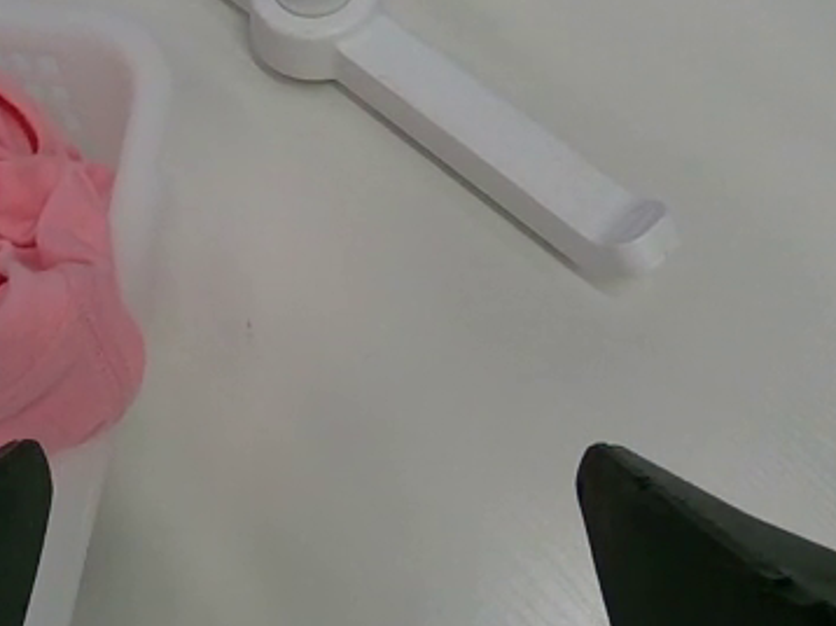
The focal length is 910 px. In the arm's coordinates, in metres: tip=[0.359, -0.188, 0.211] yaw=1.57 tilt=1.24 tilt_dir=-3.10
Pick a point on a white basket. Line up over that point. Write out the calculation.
White basket: at (87, 64)
Where the gripper would land: (383, 601)
Gap right in the image ≈ -0.094 m
Gap up in the image ≈ 0.166 m
Image right, in the arm's axes = (cos(yaw), sin(yaw)) = (cos(1.57), sin(1.57)) = (0.001, 1.000)
Image up, in the arm's axes = (-sin(yaw), cos(yaw)) = (-1.000, 0.001)
Move = gap right × image right + gap up × image up = -0.094 × (0.001, 1.000) + 0.166 × (-1.000, 0.001) = (-0.166, -0.094) m
Goal = tip + move = (0.359, -0.188) + (-0.166, -0.094) = (0.193, -0.282) m
Length of the move = √((-0.166)² + (-0.094)²) = 0.191 m
Lined up to begin with (within 0.02 m)? 0.191 ≥ 0.02, so no
